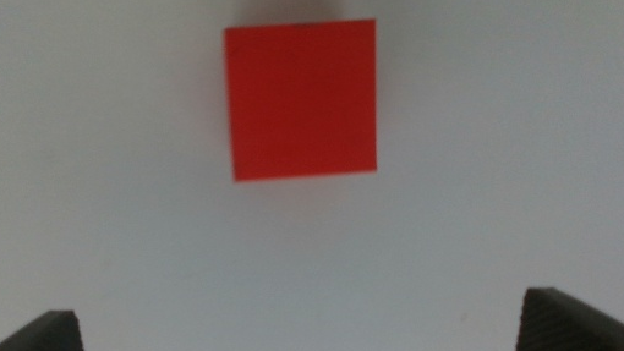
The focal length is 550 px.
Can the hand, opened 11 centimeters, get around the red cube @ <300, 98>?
Yes.
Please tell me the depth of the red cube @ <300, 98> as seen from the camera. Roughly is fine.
18 centimeters.
